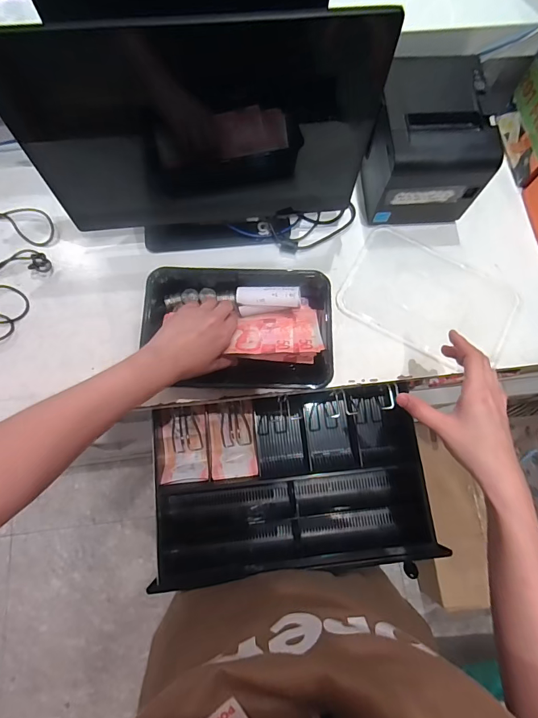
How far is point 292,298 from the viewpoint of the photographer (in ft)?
1.599

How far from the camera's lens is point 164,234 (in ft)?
1.813

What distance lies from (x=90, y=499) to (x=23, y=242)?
3.041 ft

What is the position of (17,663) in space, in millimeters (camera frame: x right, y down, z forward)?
(-710, 861, 1087)

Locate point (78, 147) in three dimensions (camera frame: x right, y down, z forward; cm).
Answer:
(-26.7, -29.7, 54.0)

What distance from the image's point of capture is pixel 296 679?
18.9 cm

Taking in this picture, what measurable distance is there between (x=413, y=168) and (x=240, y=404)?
380mm

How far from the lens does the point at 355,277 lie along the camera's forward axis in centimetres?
54.5

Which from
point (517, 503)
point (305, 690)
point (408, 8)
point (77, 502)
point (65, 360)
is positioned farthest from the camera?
point (77, 502)

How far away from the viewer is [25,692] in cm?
106.1

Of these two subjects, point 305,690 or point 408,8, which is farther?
point 408,8

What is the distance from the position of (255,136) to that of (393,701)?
2.157ft

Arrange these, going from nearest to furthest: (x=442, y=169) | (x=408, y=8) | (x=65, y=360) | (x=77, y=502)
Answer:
(x=442, y=169)
(x=65, y=360)
(x=408, y=8)
(x=77, y=502)

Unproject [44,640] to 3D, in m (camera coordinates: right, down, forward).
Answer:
(-0.647, 0.812, 1.111)

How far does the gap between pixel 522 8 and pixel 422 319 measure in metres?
0.410

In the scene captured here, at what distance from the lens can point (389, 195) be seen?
49.8cm

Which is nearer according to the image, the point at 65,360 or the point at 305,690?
the point at 305,690

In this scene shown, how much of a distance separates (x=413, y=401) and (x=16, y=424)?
0.350m

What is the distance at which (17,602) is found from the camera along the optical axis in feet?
3.747

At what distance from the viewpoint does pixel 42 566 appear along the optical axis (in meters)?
1.169

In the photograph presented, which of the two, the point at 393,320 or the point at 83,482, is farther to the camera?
the point at 83,482

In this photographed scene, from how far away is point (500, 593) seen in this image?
33.5cm

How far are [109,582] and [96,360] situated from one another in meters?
0.983
